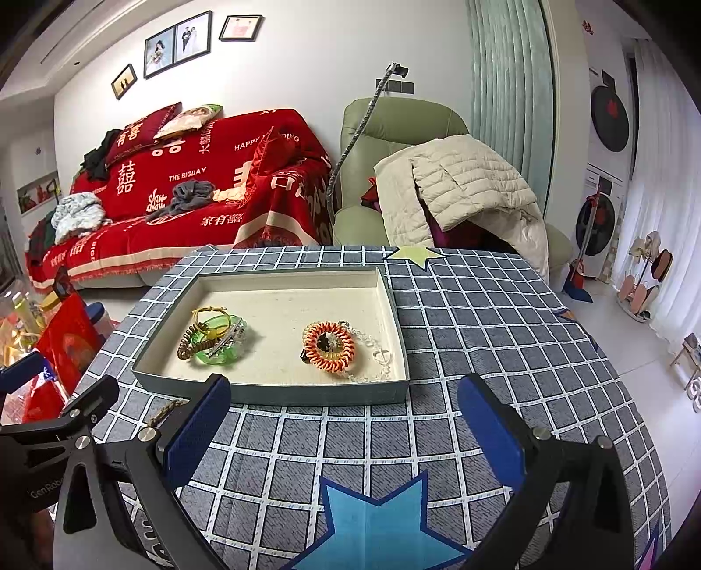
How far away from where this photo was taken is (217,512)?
0.478 ft

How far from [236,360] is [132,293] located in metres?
1.62

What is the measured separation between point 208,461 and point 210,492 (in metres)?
0.03

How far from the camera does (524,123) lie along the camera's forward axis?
2.912 ft

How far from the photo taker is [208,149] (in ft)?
4.49

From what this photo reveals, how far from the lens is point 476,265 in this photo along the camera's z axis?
0.47m

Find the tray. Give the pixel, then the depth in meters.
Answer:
[281,393], 0.224 meters

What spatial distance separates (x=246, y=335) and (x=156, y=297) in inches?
8.75

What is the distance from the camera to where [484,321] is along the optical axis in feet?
1.09

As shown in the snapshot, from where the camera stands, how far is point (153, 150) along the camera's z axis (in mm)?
1340

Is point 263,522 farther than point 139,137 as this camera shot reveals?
No

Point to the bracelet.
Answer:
[164, 412]

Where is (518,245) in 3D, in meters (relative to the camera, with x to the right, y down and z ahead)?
(0.523, -0.163, 0.672)

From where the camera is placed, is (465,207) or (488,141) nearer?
(465,207)

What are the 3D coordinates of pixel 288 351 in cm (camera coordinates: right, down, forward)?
(-6.1, 5.8, 29.6)

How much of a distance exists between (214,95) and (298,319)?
79.87 inches

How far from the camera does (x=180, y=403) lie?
0.23 m

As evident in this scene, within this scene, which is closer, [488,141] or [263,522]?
[263,522]

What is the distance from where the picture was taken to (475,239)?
70.8cm
